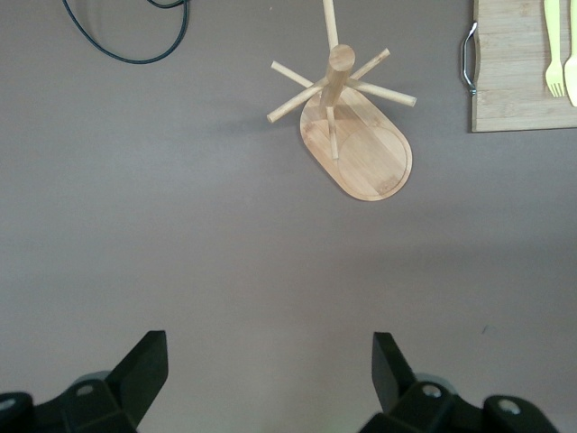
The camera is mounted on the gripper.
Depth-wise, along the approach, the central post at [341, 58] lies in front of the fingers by 6.9 inches.
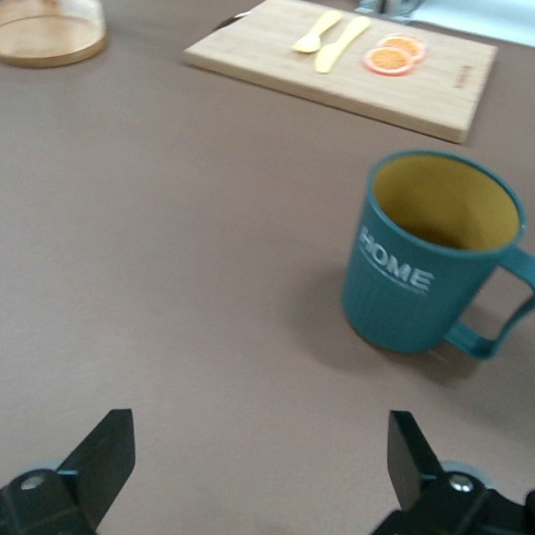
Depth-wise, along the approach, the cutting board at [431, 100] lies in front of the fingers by 12.4 inches.
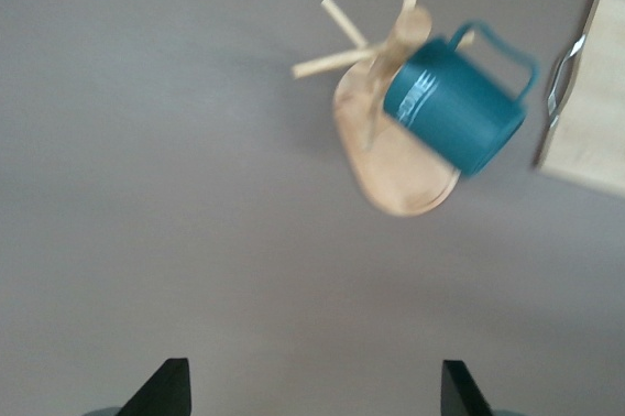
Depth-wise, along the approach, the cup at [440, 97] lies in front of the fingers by 7.2 inches.
